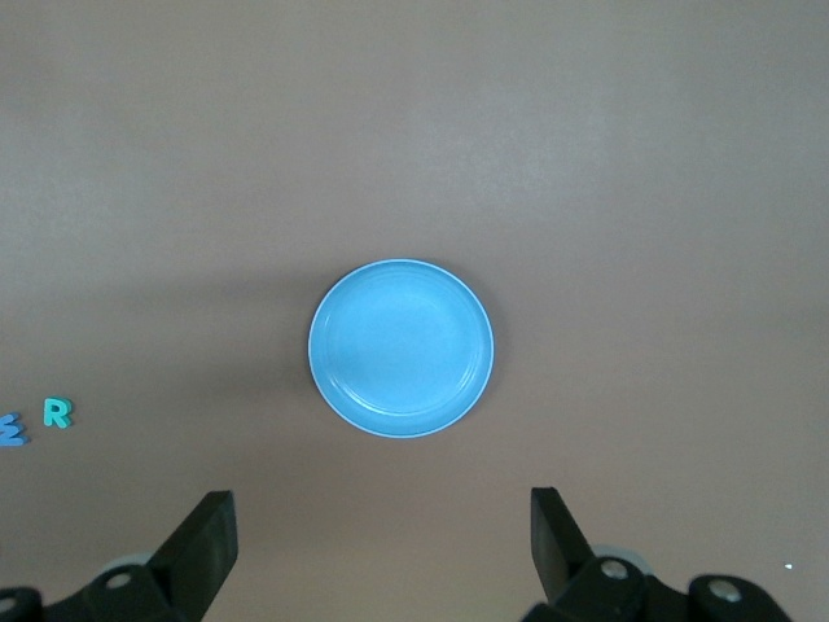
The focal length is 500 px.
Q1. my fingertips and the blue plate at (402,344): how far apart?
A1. Something like 389 millimetres.

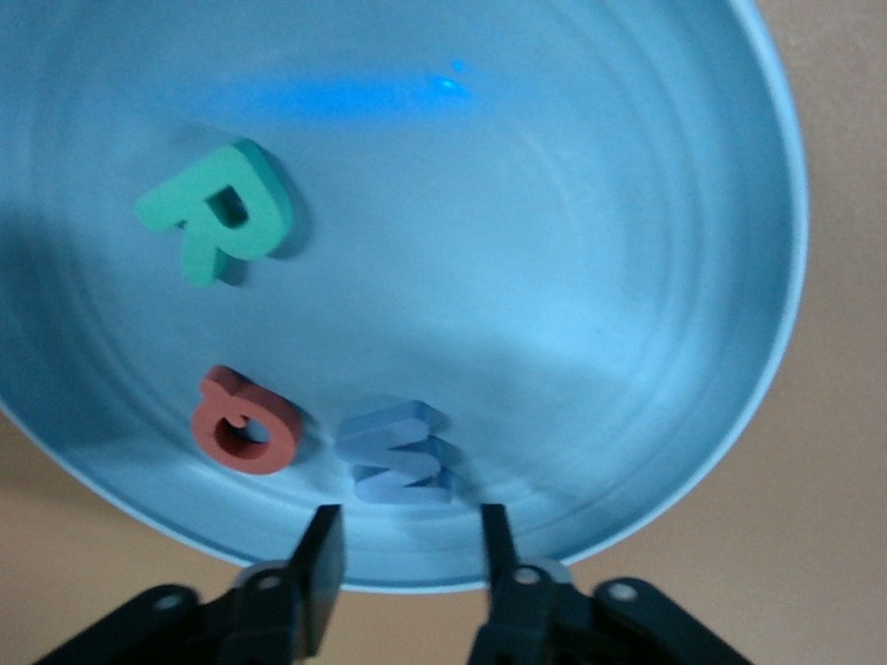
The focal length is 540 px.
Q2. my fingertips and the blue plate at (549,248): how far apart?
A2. Something like 95 millimetres.

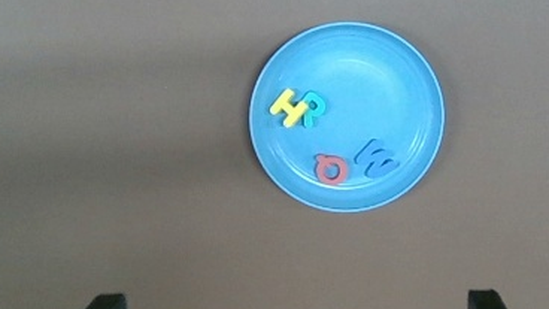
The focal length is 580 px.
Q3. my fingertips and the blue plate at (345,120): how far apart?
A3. Something like 442 millimetres.

